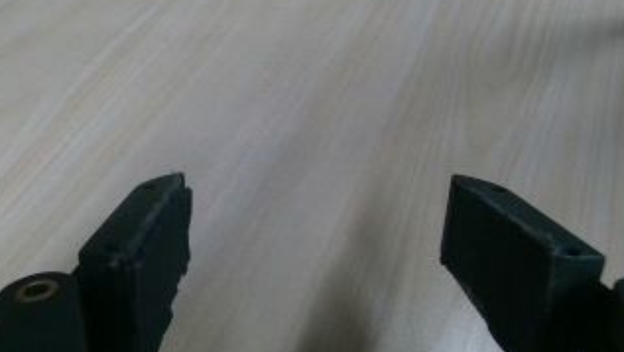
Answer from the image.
pixel (249,10) depth from viewpoint: 20.4 centimetres
farther target (pixel (437,107), pixel (373,233)): pixel (437,107)
pixel (432,166) depth value: 16.6 centimetres
pixel (239,93) z distance from camera: 17.5 centimetres
pixel (432,166) to pixel (437,107) straight line: 3.1 centimetres
spatial distance pixel (544,146) to pixel (373,233): 8.3 centimetres
